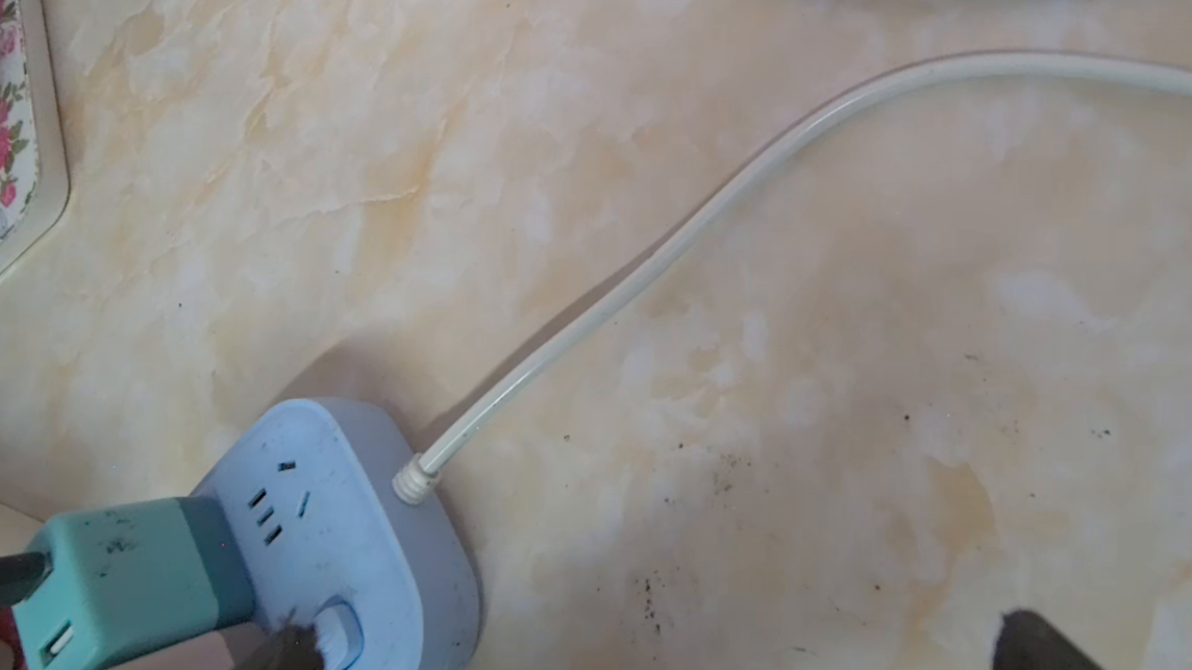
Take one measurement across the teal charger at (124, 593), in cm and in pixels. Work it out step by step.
Real size ≈ 4.0 cm
Edges: (88, 512), (151, 653)
Size in the image = √((151 - 88)² + (653 - 512)²) = 154 px
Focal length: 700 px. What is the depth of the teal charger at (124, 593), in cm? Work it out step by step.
Distance = focal length × real size / size in the image = 700 × 4.0 / 154 = 18.2 cm
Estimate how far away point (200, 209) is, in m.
0.31
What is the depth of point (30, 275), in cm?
34.3
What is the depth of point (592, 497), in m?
0.21
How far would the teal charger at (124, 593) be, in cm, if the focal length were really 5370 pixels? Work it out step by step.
Distance = focal length × real size / size in the image = 5370 × 4.0 / 154 = 139.5 cm
